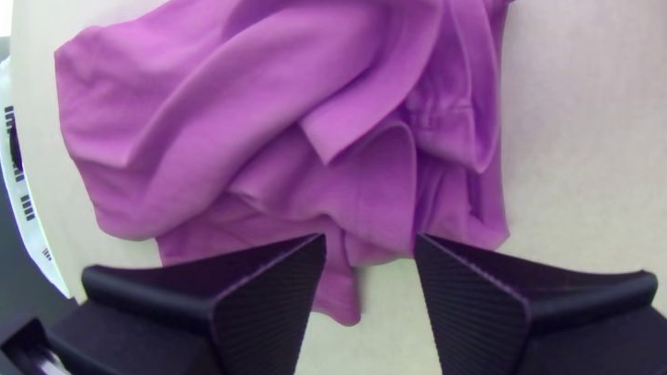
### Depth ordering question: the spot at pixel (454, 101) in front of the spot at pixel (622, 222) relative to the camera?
yes

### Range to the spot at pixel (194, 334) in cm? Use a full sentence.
From where the picture was taken, the spot at pixel (194, 334) is about 4.1cm away.

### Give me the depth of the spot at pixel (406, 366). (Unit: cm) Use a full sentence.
The spot at pixel (406, 366) lies at roughly 21.5cm from the camera.

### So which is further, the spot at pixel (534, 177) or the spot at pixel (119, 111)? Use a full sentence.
When the spot at pixel (534, 177) and the spot at pixel (119, 111) are compared by camera distance, the farther is the spot at pixel (119, 111).

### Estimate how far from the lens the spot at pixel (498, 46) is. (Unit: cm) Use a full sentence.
The camera sees the spot at pixel (498, 46) at a depth of 11.1cm.

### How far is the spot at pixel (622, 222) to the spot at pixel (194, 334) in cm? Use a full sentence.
The Euclidean distance from the spot at pixel (622, 222) to the spot at pixel (194, 334) measures 20.1cm.

